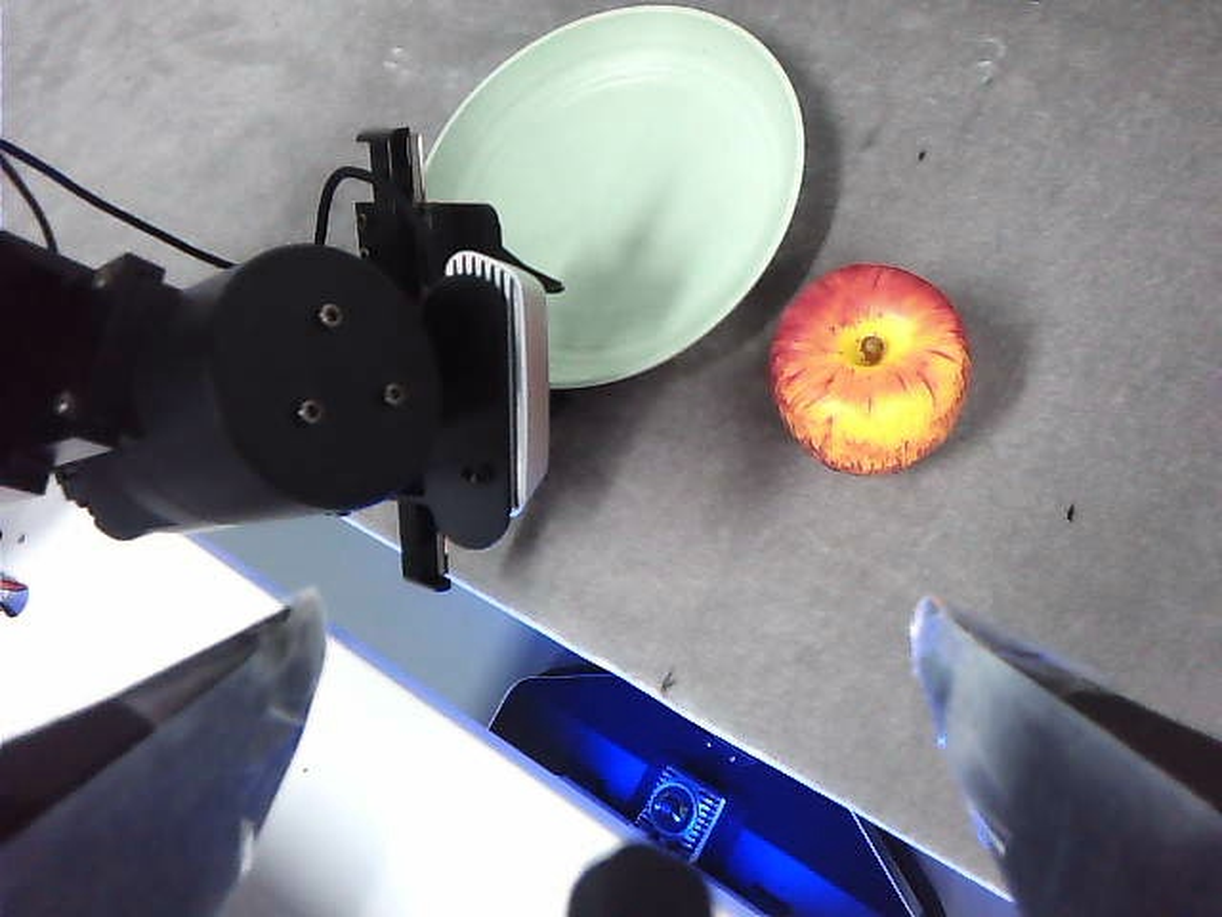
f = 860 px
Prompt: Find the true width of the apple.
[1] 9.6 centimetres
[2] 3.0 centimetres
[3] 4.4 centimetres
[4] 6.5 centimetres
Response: [4] 6.5 centimetres

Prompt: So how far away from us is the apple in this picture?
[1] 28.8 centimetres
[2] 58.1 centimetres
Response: [1] 28.8 centimetres

